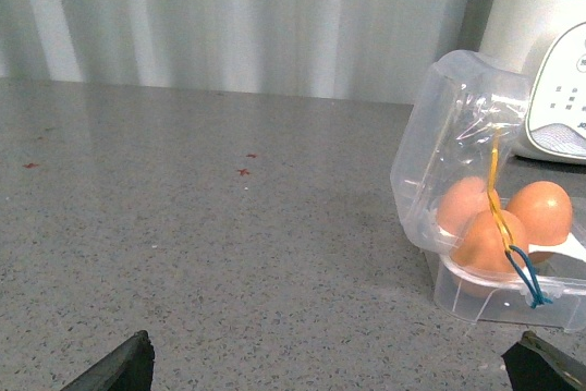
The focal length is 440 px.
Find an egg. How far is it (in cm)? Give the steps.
Pixel: (542, 205)
Opposite edges: (526, 187), (565, 241)
Apparent span = sqrt((565 - 526)**2 + (241 - 187)**2) = 67 px
Physical span ~ 4.3 cm
Depth = focal length * physical span / apparent span = 440 * 4.3 / 67 = 28.2 cm
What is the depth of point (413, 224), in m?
0.262
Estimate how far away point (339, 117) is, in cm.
63.5
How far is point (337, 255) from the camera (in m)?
0.315
